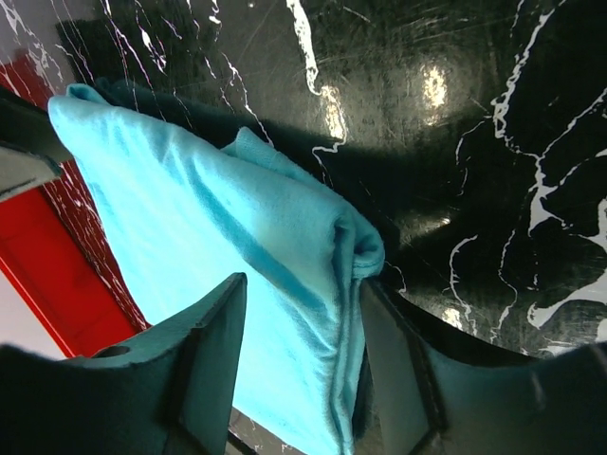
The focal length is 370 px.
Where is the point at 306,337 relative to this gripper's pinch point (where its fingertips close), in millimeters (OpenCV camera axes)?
(2, 25, 5)

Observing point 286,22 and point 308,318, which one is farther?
point 308,318

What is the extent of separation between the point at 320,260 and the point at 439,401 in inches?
2.68

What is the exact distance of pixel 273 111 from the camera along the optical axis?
13.8cm

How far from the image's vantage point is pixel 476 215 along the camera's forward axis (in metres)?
0.106

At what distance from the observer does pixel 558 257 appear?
9.7 cm

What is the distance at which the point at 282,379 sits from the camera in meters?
0.191

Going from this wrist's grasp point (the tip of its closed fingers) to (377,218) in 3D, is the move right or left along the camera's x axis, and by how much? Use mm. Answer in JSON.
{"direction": "right", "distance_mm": 27}

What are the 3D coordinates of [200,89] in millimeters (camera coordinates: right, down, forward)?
(-46, -61, 160)

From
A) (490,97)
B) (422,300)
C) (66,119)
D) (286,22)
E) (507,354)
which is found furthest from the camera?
(66,119)

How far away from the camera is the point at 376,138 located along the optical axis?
0.380 feet

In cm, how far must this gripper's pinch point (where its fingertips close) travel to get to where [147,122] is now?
10.3

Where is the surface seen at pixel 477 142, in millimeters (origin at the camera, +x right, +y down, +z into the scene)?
(44, -23, 96)

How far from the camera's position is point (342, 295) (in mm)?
134

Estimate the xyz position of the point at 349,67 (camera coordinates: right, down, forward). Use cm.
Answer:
(1.2, -4.8, 10.9)

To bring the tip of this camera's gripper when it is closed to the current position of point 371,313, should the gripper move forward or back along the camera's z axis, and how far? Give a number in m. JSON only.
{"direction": "back", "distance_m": 0.021}

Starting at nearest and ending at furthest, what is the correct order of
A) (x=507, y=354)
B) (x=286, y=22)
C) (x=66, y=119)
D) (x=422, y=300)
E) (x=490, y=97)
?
1. (x=507, y=354)
2. (x=490, y=97)
3. (x=286, y=22)
4. (x=422, y=300)
5. (x=66, y=119)

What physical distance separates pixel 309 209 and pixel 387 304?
39mm

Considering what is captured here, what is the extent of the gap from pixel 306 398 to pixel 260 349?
34 mm

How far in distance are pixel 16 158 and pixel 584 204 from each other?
27.7cm

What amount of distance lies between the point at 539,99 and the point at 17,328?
95.7 centimetres

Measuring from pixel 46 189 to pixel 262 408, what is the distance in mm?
402

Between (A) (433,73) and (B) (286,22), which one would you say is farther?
(B) (286,22)

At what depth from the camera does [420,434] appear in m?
0.074

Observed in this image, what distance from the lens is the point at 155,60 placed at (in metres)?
0.171

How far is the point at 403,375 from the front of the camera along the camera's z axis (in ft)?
0.285

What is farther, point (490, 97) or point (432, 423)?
point (490, 97)
